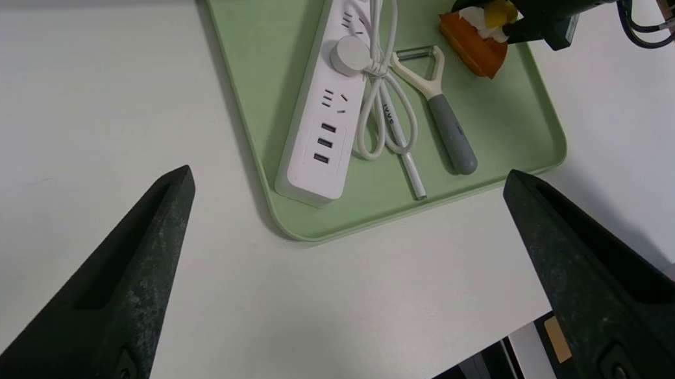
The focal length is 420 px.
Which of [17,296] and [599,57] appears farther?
[599,57]

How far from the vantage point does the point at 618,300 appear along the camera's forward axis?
0.267 feet

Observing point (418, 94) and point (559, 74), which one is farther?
point (559, 74)

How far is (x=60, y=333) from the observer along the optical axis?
6.7cm

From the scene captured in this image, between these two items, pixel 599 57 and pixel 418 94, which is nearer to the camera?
pixel 418 94

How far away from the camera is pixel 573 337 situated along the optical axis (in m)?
0.10

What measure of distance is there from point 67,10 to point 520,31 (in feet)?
1.33

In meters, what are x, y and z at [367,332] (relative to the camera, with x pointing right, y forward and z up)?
(0.024, 0.344, -0.118)

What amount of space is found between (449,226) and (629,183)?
315mm

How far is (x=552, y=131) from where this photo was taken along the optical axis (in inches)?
20.18

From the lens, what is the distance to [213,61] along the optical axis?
1.134ft

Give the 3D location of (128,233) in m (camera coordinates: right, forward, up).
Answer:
(-0.046, 0.090, -0.010)

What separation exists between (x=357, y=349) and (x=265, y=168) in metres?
0.16

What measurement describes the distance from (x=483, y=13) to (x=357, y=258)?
284 mm

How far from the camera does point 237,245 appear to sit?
31.5 cm

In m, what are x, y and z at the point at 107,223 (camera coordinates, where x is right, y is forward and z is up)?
(-0.159, 0.279, -0.024)

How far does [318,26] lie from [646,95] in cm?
54.0

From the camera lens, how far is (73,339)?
6.6 centimetres

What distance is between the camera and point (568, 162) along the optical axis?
517 mm

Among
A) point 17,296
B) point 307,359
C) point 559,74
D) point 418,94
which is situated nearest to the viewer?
point 17,296

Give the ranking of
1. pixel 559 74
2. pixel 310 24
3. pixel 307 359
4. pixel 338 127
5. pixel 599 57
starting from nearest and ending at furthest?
1. pixel 307 359
2. pixel 338 127
3. pixel 310 24
4. pixel 559 74
5. pixel 599 57

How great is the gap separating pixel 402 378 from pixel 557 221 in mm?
288

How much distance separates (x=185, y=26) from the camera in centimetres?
34.2
